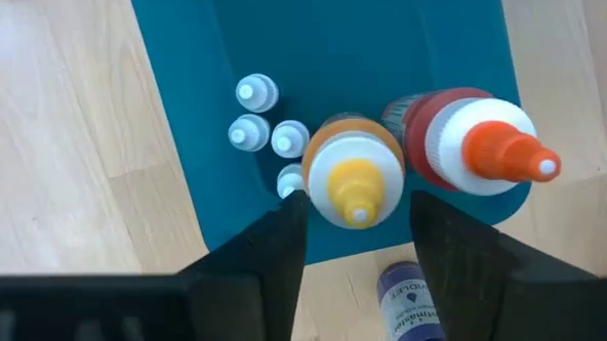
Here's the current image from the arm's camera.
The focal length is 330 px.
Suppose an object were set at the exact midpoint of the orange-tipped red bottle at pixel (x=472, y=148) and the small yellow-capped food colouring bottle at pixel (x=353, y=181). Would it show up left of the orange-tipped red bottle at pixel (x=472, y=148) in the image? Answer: Yes.
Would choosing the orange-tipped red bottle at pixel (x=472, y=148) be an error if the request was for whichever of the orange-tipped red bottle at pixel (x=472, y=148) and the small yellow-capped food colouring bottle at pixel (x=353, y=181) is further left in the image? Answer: Yes.
